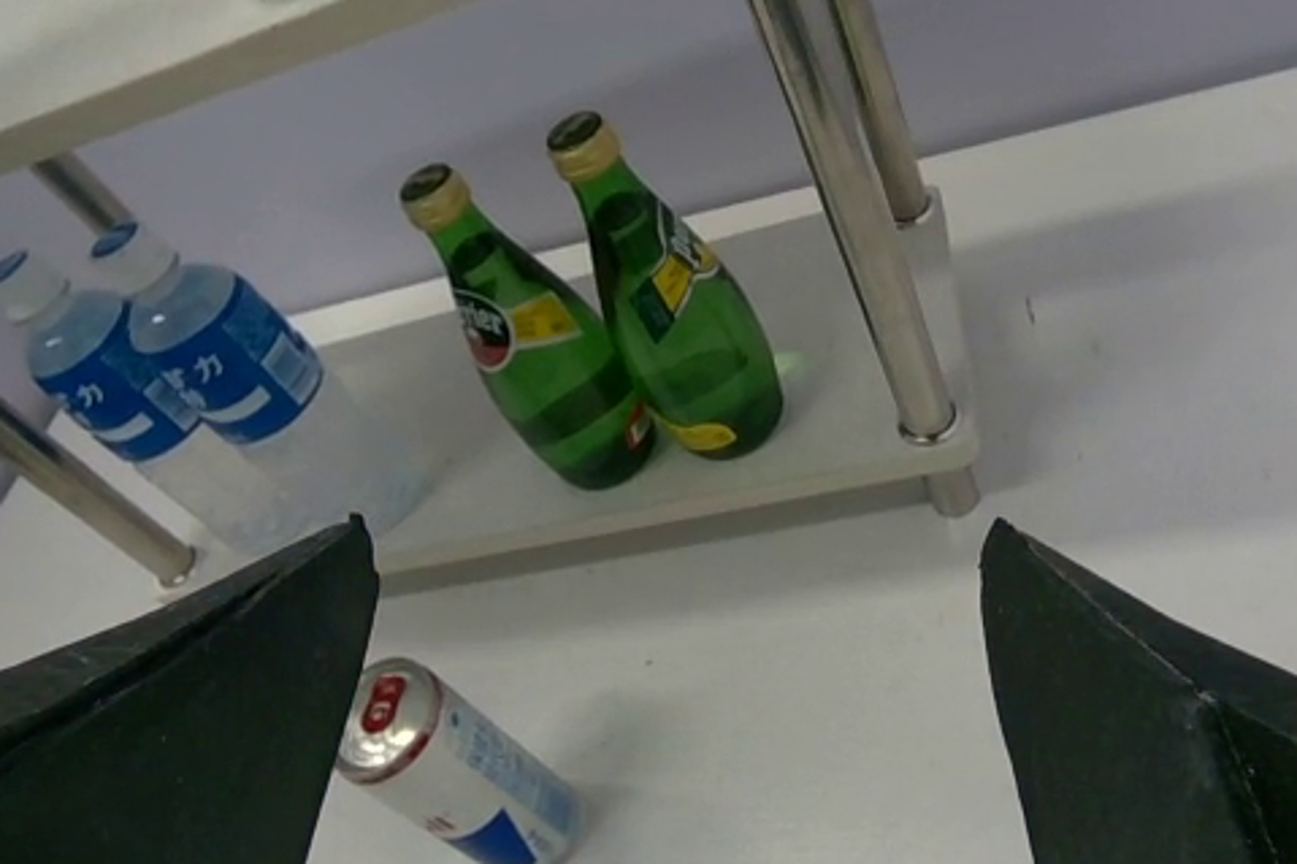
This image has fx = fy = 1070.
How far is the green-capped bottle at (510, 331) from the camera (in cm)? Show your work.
Actual size ≈ 5.6 cm
Endpoints: (471, 352), (579, 296)
Size in the image = √((579 − 471)² + (352 − 296)²) = 122 px
Depth = focal length × actual size ÷ size in the image = 1070 × 5.6 ÷ 122 = 49.1 cm
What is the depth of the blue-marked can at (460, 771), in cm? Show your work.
Actual size ≈ 5.0 cm
Endpoints: (423, 828), (492, 724)
Size in the image = √((492 − 423)² + (828 − 724)²) = 125 px
Depth = focal length × actual size ÷ size in the image = 1070 × 5.0 ÷ 125 = 42.8 cm
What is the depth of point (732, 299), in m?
0.49
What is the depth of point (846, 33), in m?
0.52
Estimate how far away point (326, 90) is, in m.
0.76
